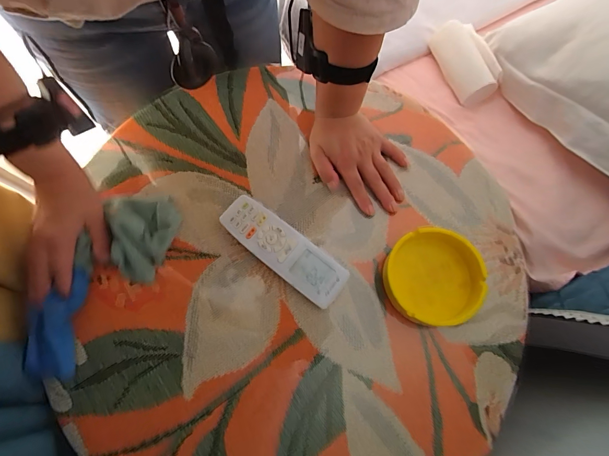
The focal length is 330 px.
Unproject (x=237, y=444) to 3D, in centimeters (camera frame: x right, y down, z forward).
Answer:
(-6.6, 21.6, 33.3)

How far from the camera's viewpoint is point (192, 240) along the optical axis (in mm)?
408

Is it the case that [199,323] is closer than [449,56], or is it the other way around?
[199,323]

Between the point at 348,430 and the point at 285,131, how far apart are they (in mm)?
365

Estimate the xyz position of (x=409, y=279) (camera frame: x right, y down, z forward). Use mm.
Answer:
(119, 59, 380)

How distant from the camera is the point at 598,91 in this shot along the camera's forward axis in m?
0.422

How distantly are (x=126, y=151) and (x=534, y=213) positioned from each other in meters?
0.546

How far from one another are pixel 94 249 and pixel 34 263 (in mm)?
59

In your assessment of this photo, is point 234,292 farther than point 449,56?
No

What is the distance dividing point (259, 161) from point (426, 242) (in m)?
0.232

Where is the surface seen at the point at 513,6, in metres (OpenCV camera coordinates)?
(0.367, -0.391, 0.589)

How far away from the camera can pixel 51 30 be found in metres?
0.414

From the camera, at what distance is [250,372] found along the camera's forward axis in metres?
0.356

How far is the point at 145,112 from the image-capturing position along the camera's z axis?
47.1 cm

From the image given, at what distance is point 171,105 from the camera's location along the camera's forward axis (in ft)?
1.553

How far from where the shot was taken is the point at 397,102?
47.6 centimetres

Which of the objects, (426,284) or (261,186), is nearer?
(426,284)

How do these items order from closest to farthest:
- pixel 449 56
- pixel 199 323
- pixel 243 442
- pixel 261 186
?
pixel 243 442 → pixel 199 323 → pixel 261 186 → pixel 449 56

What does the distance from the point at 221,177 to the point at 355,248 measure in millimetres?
194

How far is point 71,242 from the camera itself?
1.198ft

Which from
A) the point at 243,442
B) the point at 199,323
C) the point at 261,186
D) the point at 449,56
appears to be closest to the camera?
the point at 243,442

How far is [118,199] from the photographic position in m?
0.401

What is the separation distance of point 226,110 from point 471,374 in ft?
1.460
